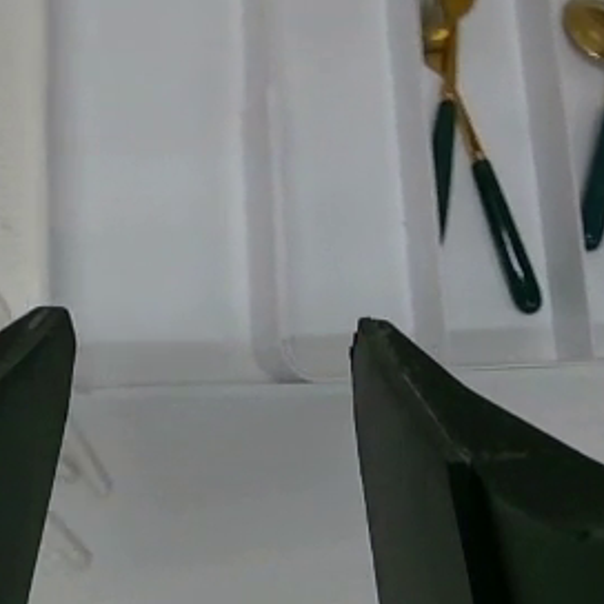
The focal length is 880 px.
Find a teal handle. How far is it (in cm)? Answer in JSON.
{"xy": [516, 265], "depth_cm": 45.0}
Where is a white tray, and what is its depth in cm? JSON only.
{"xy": [245, 87], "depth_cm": 44.3}
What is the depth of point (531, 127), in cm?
47.8
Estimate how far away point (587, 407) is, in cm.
46.1
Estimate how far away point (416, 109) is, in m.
0.449
